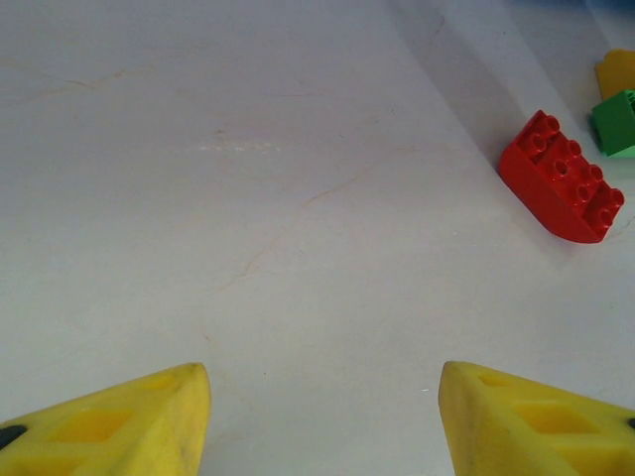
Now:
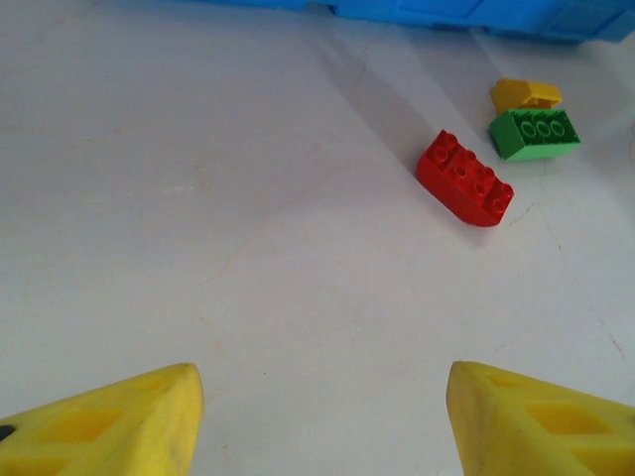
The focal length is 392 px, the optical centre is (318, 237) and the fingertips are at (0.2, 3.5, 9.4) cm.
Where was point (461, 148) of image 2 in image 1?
[562, 137]
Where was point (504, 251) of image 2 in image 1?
[598, 275]
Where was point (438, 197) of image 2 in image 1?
[522, 199]
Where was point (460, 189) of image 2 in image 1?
[557, 192]
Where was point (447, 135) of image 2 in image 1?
[547, 118]
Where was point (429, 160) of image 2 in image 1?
[520, 149]
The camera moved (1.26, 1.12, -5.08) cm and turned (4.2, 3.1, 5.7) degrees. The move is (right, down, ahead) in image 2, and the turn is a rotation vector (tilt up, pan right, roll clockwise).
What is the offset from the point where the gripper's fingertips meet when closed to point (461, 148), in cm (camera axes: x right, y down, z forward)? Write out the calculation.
In image 1: (562, 137)
Lens distortion: small
Without the rotation = (562, 137) rotated by (-4.2, -3.1, -5.7) degrees = (521, 148)
Shift in x = 521 - 461 = 60 px
Pixels from centre = 521 - 318 = 203 px
Depth = (focal length * move right - pixels from centre * move ahead) / shift = (392 * 1.26 - 203 * (-5.08)) / 60 = (493.92 - (-1031.24)) / 60 = 1525.16 / 60 = 25.4 cm
Right of the camera ≈ 9.4 cm
Down from the camera ≈ -5.8 cm
Offset = (right, down, depth) - fingertips = (9.4, -5.8, 25.4) - (0.2, 3.5, 9.4) = (9.2, -9.3, 16.0) cm
Between the fingers? no
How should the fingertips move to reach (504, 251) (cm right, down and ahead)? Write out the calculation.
In image 1: (598, 275)
Lens distortion: small
Without the rotation = (598, 275) rotated by (-4.2, -3.1, -5.7) degrees = (573, 276)
Shift in x = 573 - 504 = 69 px
Pixels from centre = 573 - 318 = 255 px
Depth = (focal length * move right - pixels from centre * move ahead) / shift = (392 * 1.26 - 255 * (-5.08)) / 69 = (493.92 - (-1295.4)) / 69 = 1789.32 / 69 = 25.9 cm
Right of the camera = (x - centre x) * depth / focal length = (504 - 318) * 25.9 / 392 = 12.3 cm
Down from the camera = (y - centre y) * depth / focal length = (251 - 237) * 25.9 / 392 = 0.9 cm
Offset = (right, down, depth) - fingertips = (12.3, 0.9, 25.9) - (0.2, 3.5, 9.4) = (12.1, -2.6, 16.5) cm
Between the fingers? no
